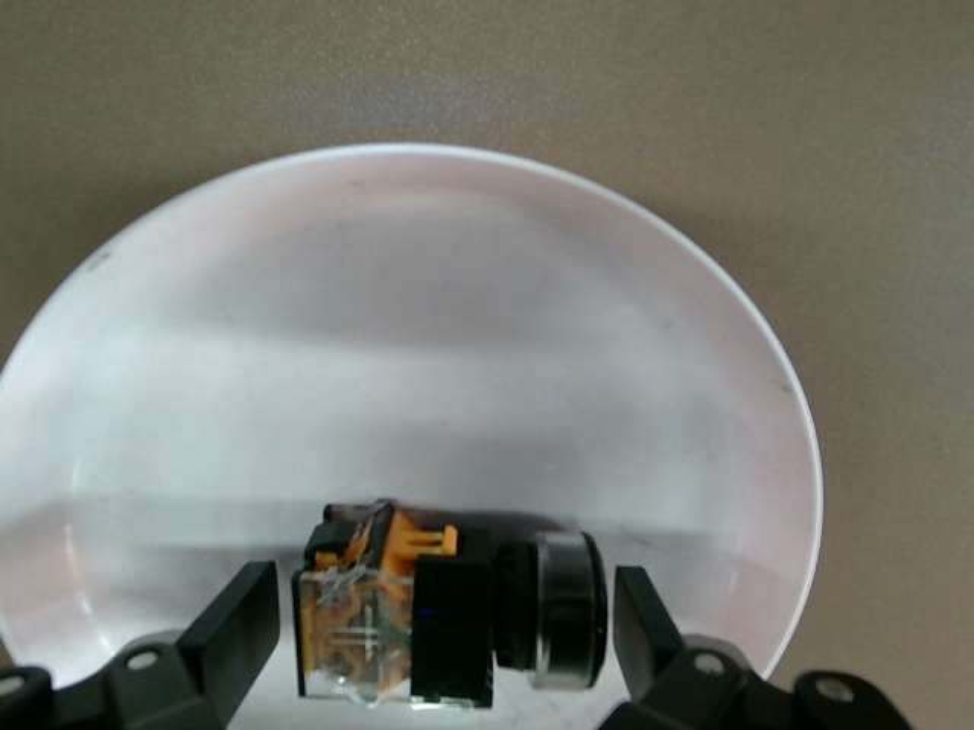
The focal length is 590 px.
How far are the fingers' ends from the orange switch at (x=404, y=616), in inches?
1.6 inches.
